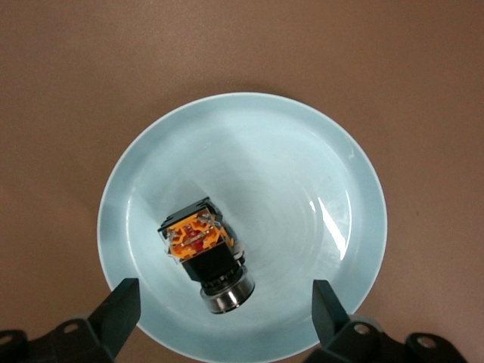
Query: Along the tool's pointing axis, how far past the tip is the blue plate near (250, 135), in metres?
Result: about 0.03 m
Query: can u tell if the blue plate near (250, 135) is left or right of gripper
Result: right
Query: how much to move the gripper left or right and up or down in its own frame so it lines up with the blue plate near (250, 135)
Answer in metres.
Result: 0.01 m right, then 0.09 m up
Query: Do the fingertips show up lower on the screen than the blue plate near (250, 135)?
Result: yes
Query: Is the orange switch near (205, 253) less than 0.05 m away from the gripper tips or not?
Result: yes
